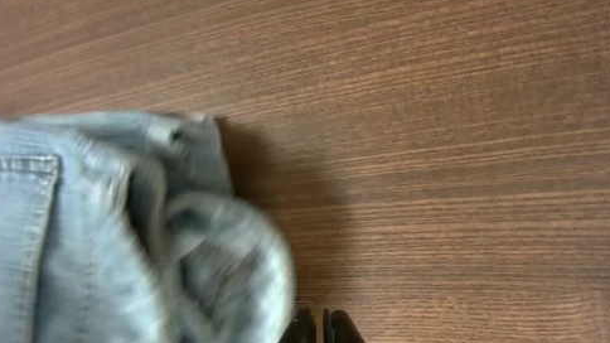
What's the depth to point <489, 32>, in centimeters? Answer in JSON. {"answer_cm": 19.7}
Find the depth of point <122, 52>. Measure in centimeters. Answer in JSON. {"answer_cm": 28.8}
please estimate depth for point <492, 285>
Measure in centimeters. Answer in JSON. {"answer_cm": 18.5}
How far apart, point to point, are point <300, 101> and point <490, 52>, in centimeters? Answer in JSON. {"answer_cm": 10.2}
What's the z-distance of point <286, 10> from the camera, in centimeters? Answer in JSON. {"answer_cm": 24.2}
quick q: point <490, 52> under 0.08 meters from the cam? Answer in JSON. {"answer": false}
